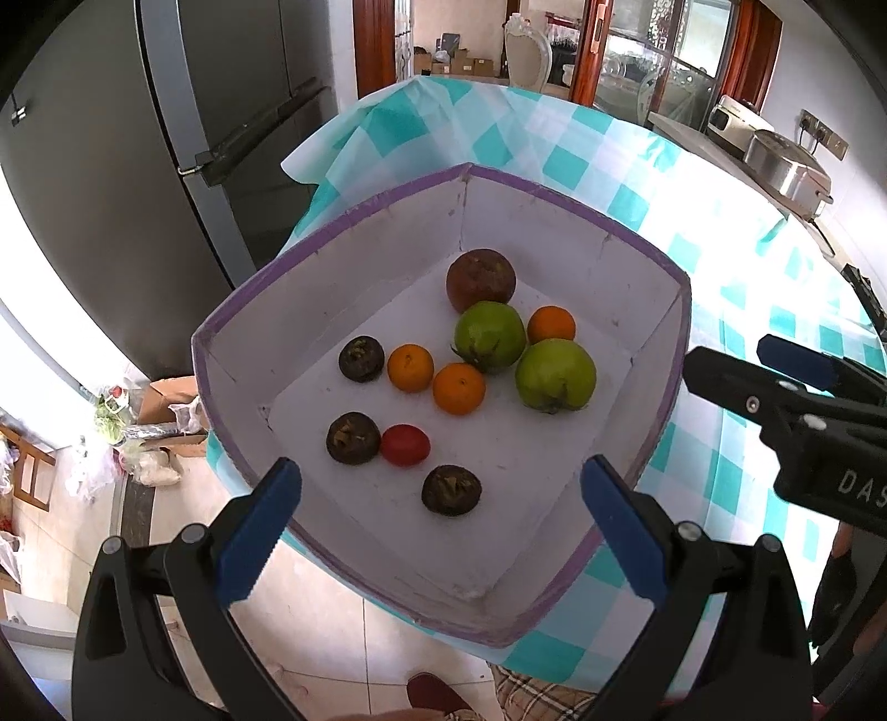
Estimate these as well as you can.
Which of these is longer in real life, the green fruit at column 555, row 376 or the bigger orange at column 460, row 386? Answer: green fruit
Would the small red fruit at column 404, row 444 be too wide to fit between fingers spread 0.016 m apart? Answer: yep
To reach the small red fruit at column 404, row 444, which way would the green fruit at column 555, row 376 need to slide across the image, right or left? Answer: left
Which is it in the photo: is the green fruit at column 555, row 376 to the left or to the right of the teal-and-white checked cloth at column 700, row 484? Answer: left
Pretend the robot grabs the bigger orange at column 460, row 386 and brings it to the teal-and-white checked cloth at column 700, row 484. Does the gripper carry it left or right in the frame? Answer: right
